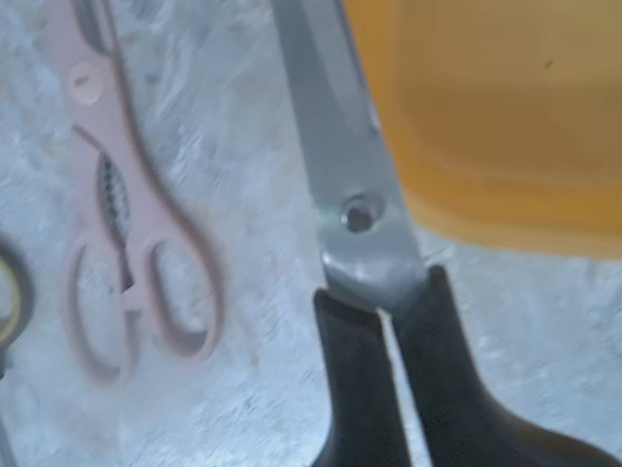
### Tell me: the surface at (x=611, y=449) or the big black scissors at (x=357, y=222), which is nearer the camera? Reply in plain English.
The nearer one is the big black scissors at (x=357, y=222).

### From where this photo was taken, how far away is the surface at (x=20, y=417)? Reply in plain English.
Depth: 26.3 centimeters.

### how much further back is the surface at (x=19, y=396) compared to the surface at (x=436, y=277)
Reply in plain English.
It's 17.7 centimeters deeper.

### Distance of the surface at (x=48, y=15) from the lens? Reply in plain English.
The camera is 22.9 centimeters from the surface at (x=48, y=15).

### What distance separates the surface at (x=588, y=433) from the camera? Reply in plain English.
It's about 21.2 centimeters away.

### How far is the surface at (x=48, y=15) located from the big black scissors at (x=357, y=222)? Reply in plain English.
Estimated: 20.8 centimeters.

### Depth to the surface at (x=550, y=316), please. Reply in plain English.
It's roughly 20.9 centimeters from the lens.

